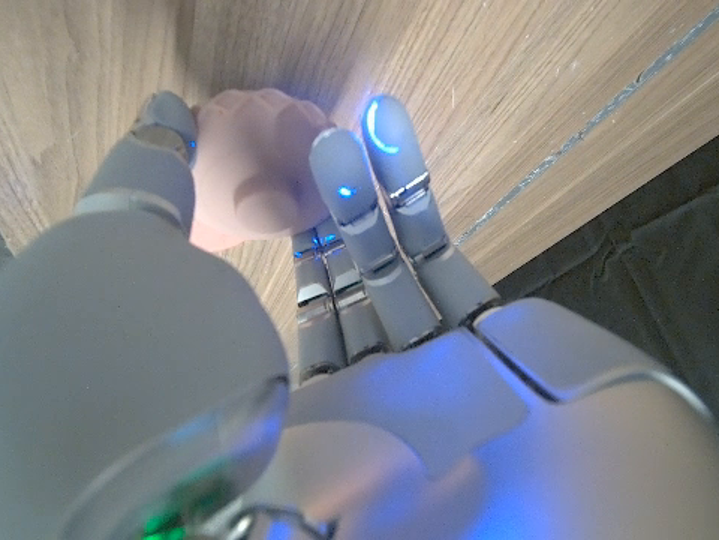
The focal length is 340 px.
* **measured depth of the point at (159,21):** 161 millimeters.
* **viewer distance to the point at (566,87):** 279 millimeters.
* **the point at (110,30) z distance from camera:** 158 millimeters.
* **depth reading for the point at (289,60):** 194 millimeters.
